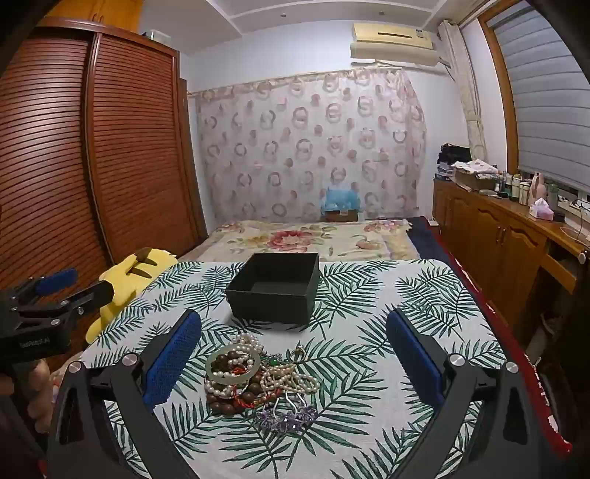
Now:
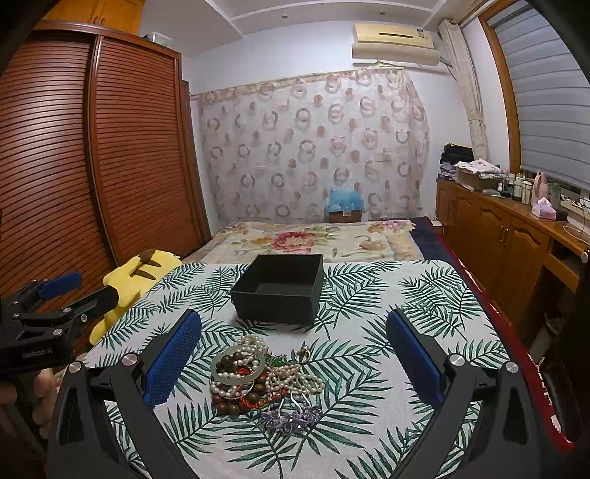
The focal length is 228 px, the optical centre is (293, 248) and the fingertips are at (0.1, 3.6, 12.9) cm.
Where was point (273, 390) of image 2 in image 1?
[267, 390]
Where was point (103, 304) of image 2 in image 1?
[99, 298]
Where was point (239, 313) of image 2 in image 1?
[234, 312]
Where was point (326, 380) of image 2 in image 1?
[321, 379]
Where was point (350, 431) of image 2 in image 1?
[346, 431]
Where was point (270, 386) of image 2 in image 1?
[265, 386]
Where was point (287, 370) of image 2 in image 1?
[282, 369]
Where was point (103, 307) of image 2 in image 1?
[99, 302]
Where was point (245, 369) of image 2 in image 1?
[240, 368]
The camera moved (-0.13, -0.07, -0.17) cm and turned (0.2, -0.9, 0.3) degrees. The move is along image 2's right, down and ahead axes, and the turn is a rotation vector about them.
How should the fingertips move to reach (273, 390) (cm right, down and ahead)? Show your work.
In image 1: (267, 390)
Lens distortion: too large to triangulate
Estimated depth ~ 21.9 cm
Right of the camera ~ -2.3 cm
Down from the camera ~ 15.9 cm
Offset = (right, down, depth) - fingertips = (-2.3, 15.9, 21.9) - (0.1, 3.6, 12.9) = (-2.4, 12.3, 9.0) cm
Would the fingertips close on that exact spot? no
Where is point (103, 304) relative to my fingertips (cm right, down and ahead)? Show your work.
In image 1: (99, 298)
Lens distortion: too large to triangulate
Estimated depth ~ 11.7 cm
Right of the camera ~ -13.7 cm
Down from the camera ~ 4.0 cm
Offset = (right, down, depth) - fingertips = (-13.7, 4.0, 11.7) - (0.1, 3.6, 12.9) = (-13.8, 0.4, -1.2) cm
Would the fingertips close on that exact spot? no
